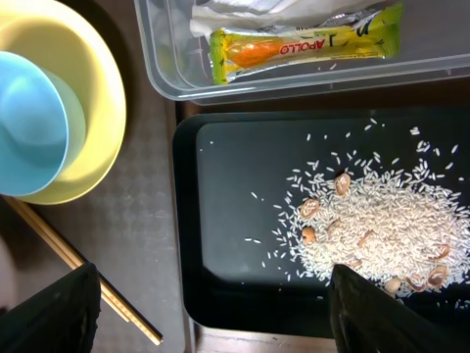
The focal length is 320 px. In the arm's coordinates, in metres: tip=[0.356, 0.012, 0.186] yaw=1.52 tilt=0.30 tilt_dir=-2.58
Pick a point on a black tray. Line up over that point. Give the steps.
Black tray: pixel (238, 151)
Where the gripper would land: (249, 174)
Gap right in the image ≈ -0.011 m
Gap up in the image ≈ 0.020 m
Image right, in the arm's axes = (cos(yaw), sin(yaw)) = (cos(1.52), sin(1.52)) = (0.051, 0.999)
Image up, in the arm's axes = (-sin(yaw), cos(yaw)) = (-0.999, 0.051)
Move = gap right * image right + gap up * image up = -0.011 * (0.051, 0.999) + 0.020 * (-0.999, 0.051) = (-0.021, -0.010) m
Goal = tip + move = (0.356, 0.012) + (-0.021, -0.010) = (0.335, 0.002) m
Distance to move = sqrt((-0.021)^2 + (-0.010)^2) = 0.023 m
Lined up before the move (within 0.02 m)? 0.023 >= 0.02, so no
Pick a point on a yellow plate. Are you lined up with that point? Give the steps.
Yellow plate: pixel (35, 28)
Where the gripper would land: (249, 174)
Gap right in the image ≈ -0.198 m
Gap up in the image ≈ 0.129 m
Image right, in the arm's axes = (cos(yaw), sin(yaw)) = (cos(1.52), sin(1.52)) = (0.051, 0.999)
Image up, in the arm's axes = (-sin(yaw), cos(yaw)) = (-0.999, 0.051)
Move = gap right * image right + gap up * image up = -0.198 * (0.051, 0.999) + 0.129 * (-0.999, 0.051) = (-0.139, -0.191) m
Goal = tip + move = (0.356, 0.012) + (-0.139, -0.191) = (0.217, -0.179) m
Distance to move = sqrt((-0.139)^2 + (-0.191)^2) = 0.236 m
Lined up (within 0.02 m)? 0.236 >= 0.02, so no
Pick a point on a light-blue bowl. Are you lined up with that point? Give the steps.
Light-blue bowl: pixel (14, 118)
Where the gripper would land: (249, 174)
Gap right in the image ≈ -0.231 m
Gap up in the image ≈ 0.048 m
Image right, in the arm's axes = (cos(yaw), sin(yaw)) = (cos(1.52), sin(1.52)) = (0.051, 0.999)
Image up, in the arm's axes = (-sin(yaw), cos(yaw)) = (-0.999, 0.051)
Move = gap right * image right + gap up * image up = -0.231 * (0.051, 0.999) + 0.048 * (-0.999, 0.051) = (-0.060, -0.228) m
Goal = tip + move = (0.356, 0.012) + (-0.060, -0.228) = (0.296, -0.216) m
Distance to move = sqrt((-0.060)^2 + (-0.228)^2) = 0.236 m
Lined up (within 0.02 m)? 0.236 >= 0.02, so no
